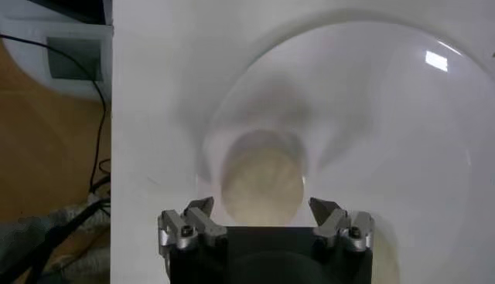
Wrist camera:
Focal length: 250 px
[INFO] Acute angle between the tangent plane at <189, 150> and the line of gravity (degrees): 90 degrees
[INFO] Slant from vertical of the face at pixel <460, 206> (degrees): 83 degrees
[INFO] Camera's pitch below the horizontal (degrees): 87 degrees
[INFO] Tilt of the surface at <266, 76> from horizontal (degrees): 17 degrees
